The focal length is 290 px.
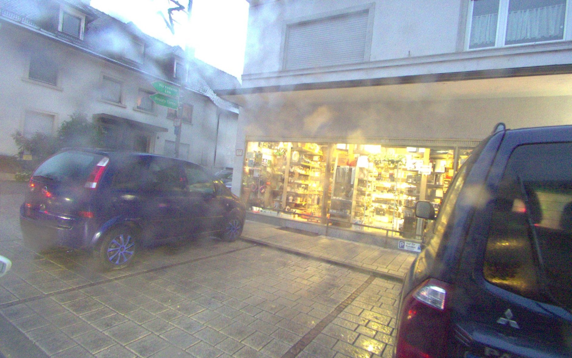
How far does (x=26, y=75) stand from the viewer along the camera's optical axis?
536 inches

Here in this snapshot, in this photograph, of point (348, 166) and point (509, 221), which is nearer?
point (509, 221)

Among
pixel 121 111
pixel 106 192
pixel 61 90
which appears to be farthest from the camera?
pixel 121 111

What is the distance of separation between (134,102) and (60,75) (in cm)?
369

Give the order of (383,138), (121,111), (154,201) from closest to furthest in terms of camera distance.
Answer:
(154,201) < (383,138) < (121,111)

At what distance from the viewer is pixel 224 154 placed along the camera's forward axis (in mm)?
22008

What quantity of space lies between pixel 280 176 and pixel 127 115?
12742 mm

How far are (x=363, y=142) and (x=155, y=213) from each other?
531 cm

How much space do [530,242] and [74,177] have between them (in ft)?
18.1

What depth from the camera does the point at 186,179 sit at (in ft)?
16.4

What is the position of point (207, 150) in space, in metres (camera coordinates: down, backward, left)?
(-2.55, -21.65, 5.86)

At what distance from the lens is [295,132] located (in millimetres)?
8585

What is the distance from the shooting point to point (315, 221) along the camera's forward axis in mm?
8278

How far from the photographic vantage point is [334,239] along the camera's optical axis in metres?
7.53

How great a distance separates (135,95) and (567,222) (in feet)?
66.0

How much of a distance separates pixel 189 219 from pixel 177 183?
0.62m

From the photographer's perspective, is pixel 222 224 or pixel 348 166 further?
pixel 348 166

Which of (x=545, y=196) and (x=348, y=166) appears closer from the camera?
(x=545, y=196)

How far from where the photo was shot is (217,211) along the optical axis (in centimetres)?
570

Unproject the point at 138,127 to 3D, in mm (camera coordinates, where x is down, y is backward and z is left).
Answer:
(-3504, -18021, 9126)

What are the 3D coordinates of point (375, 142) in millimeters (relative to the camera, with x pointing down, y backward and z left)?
(-1099, -7472, -2235)

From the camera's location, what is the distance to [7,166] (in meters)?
11.9

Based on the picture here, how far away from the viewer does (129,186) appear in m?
4.12
